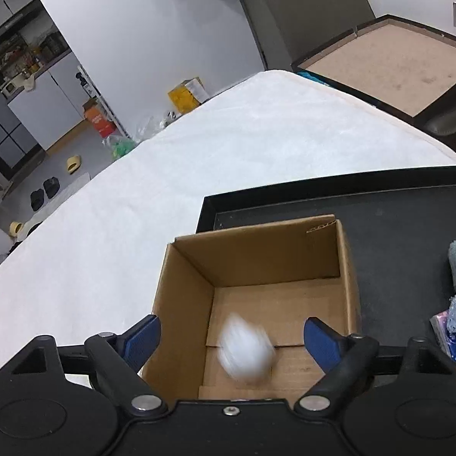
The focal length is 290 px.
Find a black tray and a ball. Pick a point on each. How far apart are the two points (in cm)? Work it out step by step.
Black tray: at (396, 213), depth ≈ 29.5 cm
Ball: at (247, 353), depth ≈ 24.9 cm
Difference in the image plane ≈ 22.6 cm
Depth difference = 29.5 - 24.9 = 4.6 cm
Total distance = √(difference in the image plane² + depth difference²) = √(22.6² + 4.6²) = 23.1 cm
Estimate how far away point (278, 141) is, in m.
0.445
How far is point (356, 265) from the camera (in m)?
0.286
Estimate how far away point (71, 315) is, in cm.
40.0
